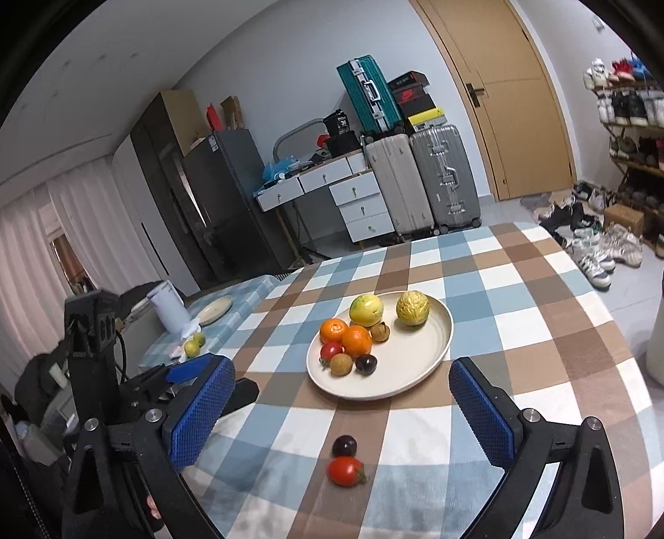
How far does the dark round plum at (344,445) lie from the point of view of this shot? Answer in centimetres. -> Approximately 21 centimetres.
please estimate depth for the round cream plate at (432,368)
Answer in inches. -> Estimated at 10 inches.
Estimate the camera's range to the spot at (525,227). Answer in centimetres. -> It's roughly 48 centimetres from the lens.
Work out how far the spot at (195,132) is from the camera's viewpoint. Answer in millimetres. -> Somewhere near 2543 millimetres.
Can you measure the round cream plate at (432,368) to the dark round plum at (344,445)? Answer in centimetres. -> It comes to 13 centimetres.
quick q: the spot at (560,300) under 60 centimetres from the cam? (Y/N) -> Y
